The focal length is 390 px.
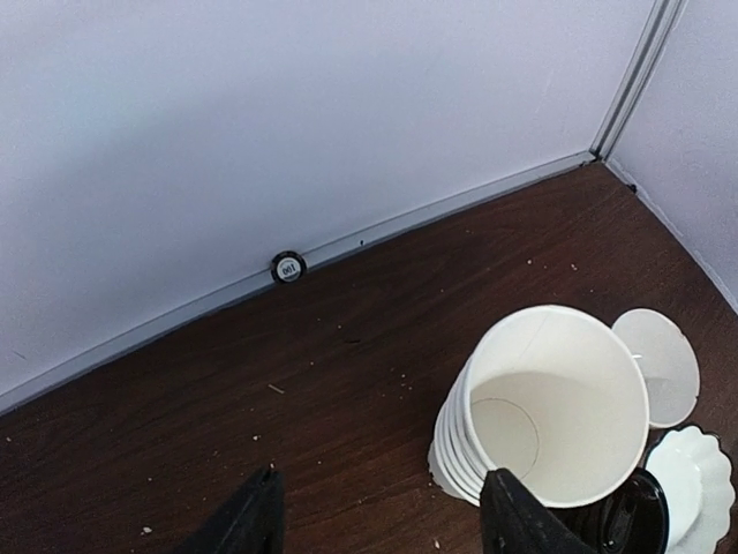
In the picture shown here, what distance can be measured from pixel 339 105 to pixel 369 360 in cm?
22.8

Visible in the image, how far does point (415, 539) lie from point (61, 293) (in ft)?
1.26

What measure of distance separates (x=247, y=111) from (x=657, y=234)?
544mm

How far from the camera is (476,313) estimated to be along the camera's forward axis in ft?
1.26

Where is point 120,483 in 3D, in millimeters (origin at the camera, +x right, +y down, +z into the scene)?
(-239, 179, 273)

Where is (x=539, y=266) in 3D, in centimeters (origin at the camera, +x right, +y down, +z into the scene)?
(18.3, -2.6, 41.8)

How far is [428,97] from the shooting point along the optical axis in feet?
1.12

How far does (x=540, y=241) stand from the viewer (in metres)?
0.44

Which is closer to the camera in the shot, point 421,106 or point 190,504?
point 190,504

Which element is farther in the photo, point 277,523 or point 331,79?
point 331,79

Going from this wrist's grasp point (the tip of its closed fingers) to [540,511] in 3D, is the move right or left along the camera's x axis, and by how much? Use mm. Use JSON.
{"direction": "right", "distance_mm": 33}

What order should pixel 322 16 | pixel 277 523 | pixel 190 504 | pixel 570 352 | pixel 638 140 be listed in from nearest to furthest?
pixel 277 523 < pixel 570 352 < pixel 322 16 < pixel 190 504 < pixel 638 140

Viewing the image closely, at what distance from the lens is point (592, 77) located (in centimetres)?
42.4

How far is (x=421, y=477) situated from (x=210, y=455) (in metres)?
0.18

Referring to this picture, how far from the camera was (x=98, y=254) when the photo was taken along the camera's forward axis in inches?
11.07

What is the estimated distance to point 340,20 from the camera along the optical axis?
23.9 cm

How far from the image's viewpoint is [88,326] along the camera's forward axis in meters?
0.33

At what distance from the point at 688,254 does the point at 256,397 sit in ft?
1.96

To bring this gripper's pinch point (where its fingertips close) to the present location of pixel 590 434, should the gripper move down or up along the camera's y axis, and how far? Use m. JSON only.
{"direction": "down", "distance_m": 0.021}

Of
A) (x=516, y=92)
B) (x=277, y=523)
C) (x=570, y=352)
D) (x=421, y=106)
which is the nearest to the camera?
(x=277, y=523)

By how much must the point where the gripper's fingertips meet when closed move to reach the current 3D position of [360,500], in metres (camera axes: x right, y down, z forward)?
(-0.017, 0.120, 0.193)

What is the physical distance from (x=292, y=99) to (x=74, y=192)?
0.615ft

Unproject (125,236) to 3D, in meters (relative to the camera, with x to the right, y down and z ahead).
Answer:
(-0.221, -0.046, 0.286)

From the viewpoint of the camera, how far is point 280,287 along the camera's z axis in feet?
1.28

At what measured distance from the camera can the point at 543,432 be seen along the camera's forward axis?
21.9 centimetres

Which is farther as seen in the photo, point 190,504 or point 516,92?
point 516,92

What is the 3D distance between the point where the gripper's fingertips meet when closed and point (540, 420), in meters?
0.17
